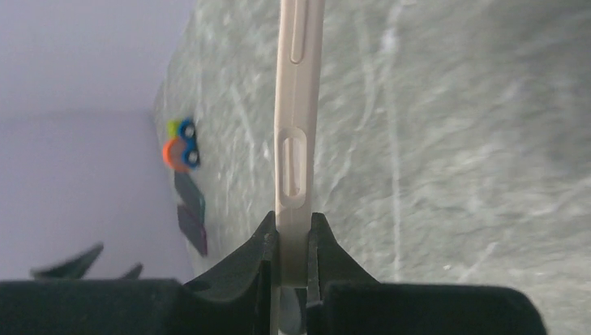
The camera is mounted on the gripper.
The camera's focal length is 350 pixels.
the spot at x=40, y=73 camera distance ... 669 mm.
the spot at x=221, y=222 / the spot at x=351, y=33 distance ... 439 mm.
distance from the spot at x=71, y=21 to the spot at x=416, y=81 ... 553 mm.
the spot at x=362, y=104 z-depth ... 310 mm.
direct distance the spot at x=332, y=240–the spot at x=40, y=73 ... 765 mm.
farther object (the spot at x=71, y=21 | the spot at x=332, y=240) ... The spot at x=71, y=21.
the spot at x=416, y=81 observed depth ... 262 mm.
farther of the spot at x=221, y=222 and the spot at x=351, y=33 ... The spot at x=221, y=222.
